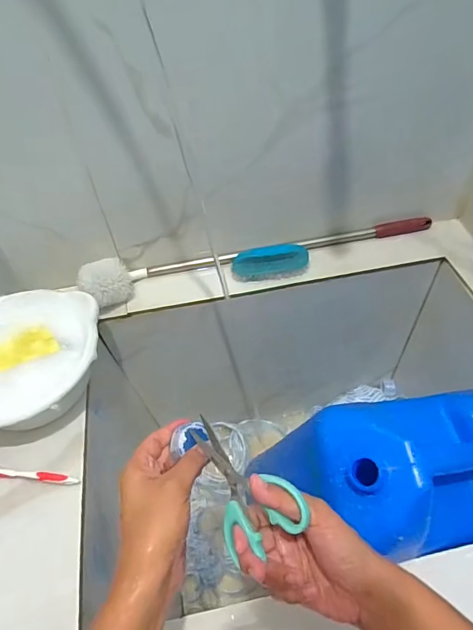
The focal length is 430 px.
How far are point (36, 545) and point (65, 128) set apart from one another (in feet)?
1.64

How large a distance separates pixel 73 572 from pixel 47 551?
0.04 m

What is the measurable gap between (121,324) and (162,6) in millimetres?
429

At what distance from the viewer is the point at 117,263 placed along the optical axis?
0.69m

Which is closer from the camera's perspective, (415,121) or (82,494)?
(82,494)

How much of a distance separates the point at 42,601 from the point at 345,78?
708 millimetres

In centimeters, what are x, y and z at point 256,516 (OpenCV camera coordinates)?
(1.6, 16.0, 34.4)

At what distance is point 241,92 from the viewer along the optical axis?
0.56 meters

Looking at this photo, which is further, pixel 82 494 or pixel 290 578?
pixel 82 494

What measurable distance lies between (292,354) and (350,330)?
0.13 m

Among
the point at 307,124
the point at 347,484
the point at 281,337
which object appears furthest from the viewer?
the point at 281,337

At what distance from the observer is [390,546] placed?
1.339 feet

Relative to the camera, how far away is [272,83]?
1.830ft

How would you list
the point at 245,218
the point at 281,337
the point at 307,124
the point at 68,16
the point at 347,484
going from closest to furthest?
the point at 347,484 < the point at 68,16 < the point at 307,124 < the point at 245,218 < the point at 281,337

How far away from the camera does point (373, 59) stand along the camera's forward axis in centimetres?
57.8

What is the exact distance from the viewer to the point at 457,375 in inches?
32.92

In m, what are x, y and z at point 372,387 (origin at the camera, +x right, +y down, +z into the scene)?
(0.300, 0.160, 0.957)

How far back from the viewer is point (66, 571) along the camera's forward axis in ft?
1.53

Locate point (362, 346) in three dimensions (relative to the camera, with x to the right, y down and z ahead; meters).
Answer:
(0.264, 0.067, 0.914)

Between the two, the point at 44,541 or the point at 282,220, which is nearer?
the point at 44,541

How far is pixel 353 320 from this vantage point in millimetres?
872

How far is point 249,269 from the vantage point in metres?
0.70

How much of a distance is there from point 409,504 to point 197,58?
0.54 metres
